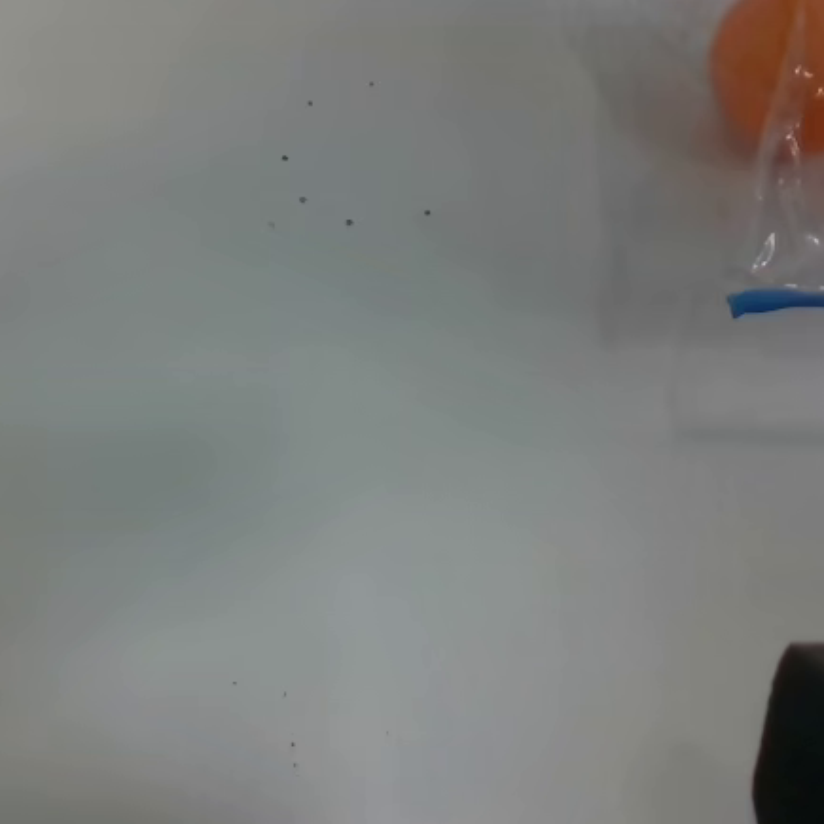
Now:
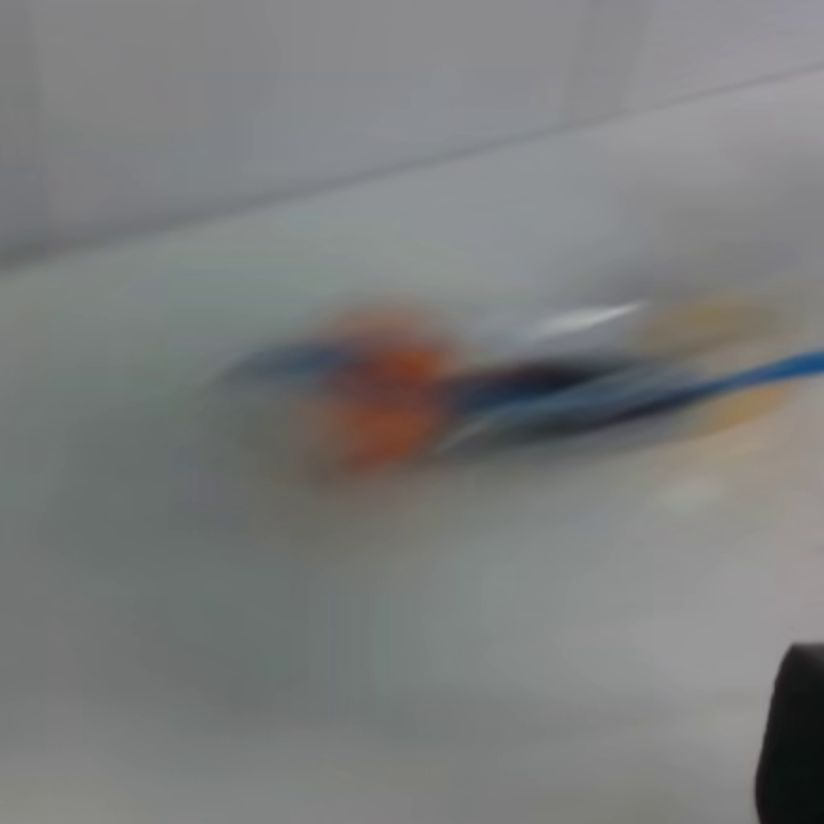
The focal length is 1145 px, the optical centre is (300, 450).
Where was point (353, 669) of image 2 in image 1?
[717, 319]
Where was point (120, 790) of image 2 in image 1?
[429, 377]
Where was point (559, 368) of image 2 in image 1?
out of view
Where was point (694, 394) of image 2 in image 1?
out of view
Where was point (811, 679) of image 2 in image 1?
on the gripper
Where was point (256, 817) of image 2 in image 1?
[576, 437]
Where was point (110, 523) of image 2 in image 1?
[461, 119]
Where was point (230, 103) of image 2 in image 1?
out of view
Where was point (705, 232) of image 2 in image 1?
out of view
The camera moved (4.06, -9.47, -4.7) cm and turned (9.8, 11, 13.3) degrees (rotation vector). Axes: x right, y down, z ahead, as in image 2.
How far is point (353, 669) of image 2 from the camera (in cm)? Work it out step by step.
Match in image 1: (717, 319)
Lens distortion: small
With the camera's turn undone = (717, 319) rotated by (-9.8, -11, -13.3) degrees = (464, 453)
Shift in y = 453 - 669 = -216 px
Pixels from centre = 453 - 450 = 3 px
Depth = (focal length × move down - pixels from centre × move ahead) / shift = (1145 × (-9.47) - 3 × (-4.7)) / (-216) = (-10843.15 - (-14.1)) / (-216) = -10829.05 / (-216) = 50.1 cm
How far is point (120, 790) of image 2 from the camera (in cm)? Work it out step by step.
Match in image 1: (429, 377)
Lens distortion: small
With the camera's turn undone = (429, 377) rotated by (-9.8, -11, -13.3) degrees = (212, 570)
Shift in y = 570 - 790 = -220 px
Pixels from centre = 570 - 450 = 120 px
Depth = (focal length × move down - pixels from centre × move ahead) / shift = (1145 × (-9.47) - 120 × (-4.7)) / (-220) = (-10843.15 - (-564)) / (-220) = -10279.15 / (-220) = 46.7 cm
